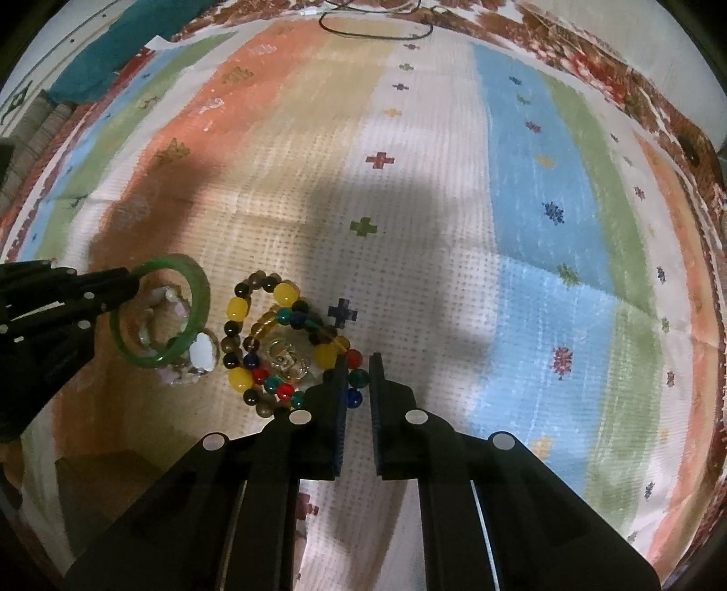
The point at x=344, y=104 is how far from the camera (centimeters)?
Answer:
20.3 cm
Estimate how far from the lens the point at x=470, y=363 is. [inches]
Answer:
5.6 in
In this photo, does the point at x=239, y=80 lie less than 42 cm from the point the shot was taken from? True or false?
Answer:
true
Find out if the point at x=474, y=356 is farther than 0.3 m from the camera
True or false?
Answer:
false
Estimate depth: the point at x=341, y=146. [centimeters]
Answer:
18.6 cm
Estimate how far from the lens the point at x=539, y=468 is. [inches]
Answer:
1.9 in
